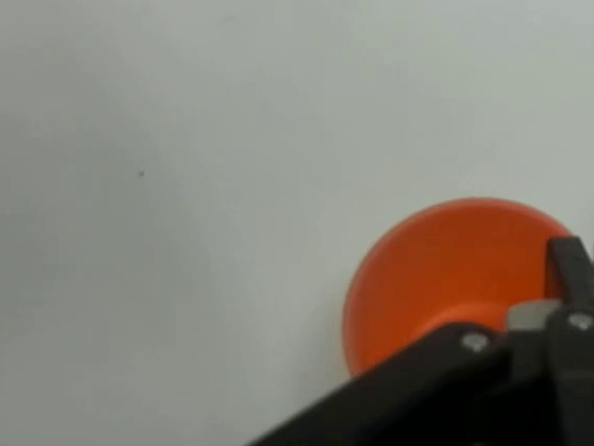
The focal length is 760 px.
distance camera the surface at 589,4
About 23.4 centimetres from the camera.
Along the viewing direction, how far away is the surface at 307,240?
24.7 centimetres.
How far is the surface at 513,96 away from the surface at 307,240?
That's roughly 8.1 centimetres.
How far into the scene is the surface at 513,96, counting from the camera?
Estimated at 23.9 centimetres.
Tell me the distance from the camera to the surface at 246,373.
About 25.5 centimetres from the camera.
